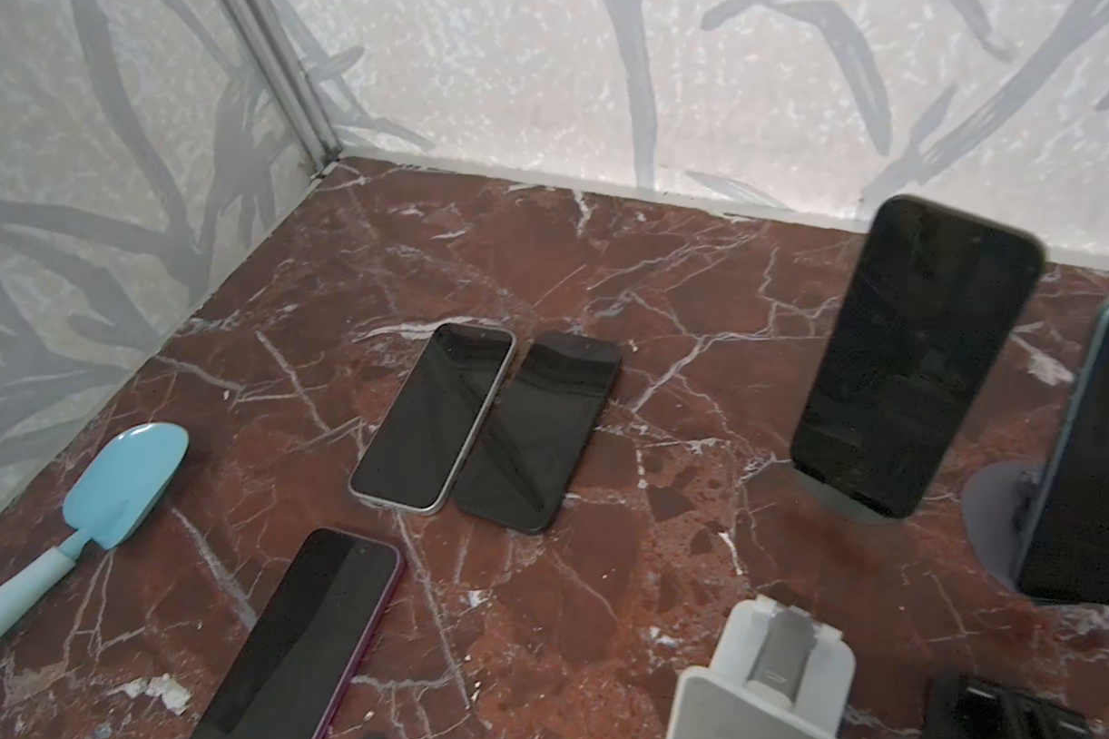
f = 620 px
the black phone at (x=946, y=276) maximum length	0.14 metres
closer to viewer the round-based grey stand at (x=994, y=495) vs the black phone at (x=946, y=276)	The black phone
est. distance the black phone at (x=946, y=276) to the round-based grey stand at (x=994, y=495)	0.16 metres
